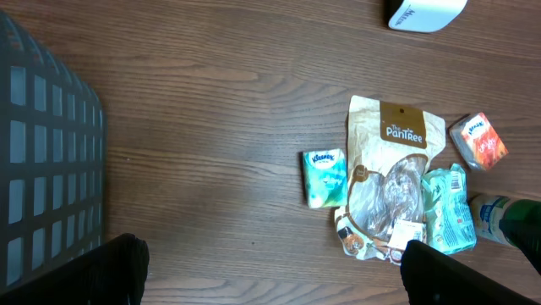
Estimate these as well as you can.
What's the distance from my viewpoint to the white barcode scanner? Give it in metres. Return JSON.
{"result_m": 0.381}
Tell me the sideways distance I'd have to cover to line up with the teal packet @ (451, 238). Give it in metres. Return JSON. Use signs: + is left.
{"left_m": -0.255}
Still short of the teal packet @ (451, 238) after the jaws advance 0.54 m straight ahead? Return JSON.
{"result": false}
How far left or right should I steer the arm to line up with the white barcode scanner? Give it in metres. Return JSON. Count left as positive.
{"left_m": -0.212}
